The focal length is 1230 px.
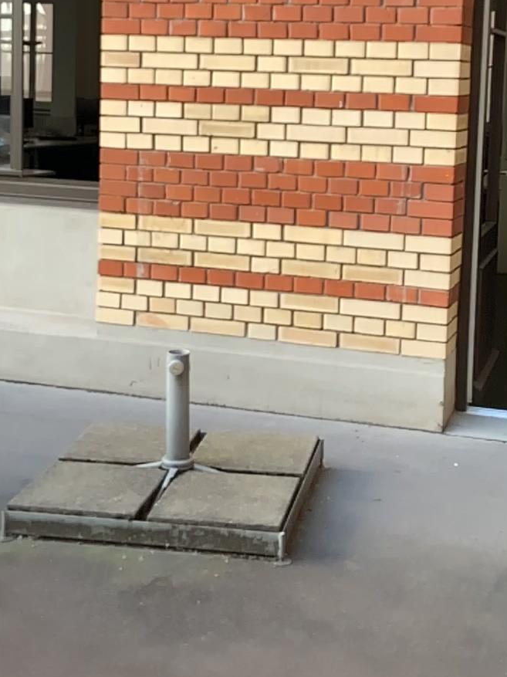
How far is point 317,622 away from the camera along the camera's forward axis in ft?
10.8

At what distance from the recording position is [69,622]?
3.27 meters

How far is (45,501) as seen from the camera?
3.94m

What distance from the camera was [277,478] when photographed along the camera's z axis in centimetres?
412

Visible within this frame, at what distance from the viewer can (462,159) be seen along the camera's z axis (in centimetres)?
478

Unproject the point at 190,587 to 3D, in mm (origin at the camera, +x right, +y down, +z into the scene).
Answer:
(-171, 675, 3484)

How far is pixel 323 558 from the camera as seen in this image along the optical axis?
12.1 feet

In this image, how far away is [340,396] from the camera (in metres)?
4.98

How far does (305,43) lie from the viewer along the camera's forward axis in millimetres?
4853

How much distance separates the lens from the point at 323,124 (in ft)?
16.1
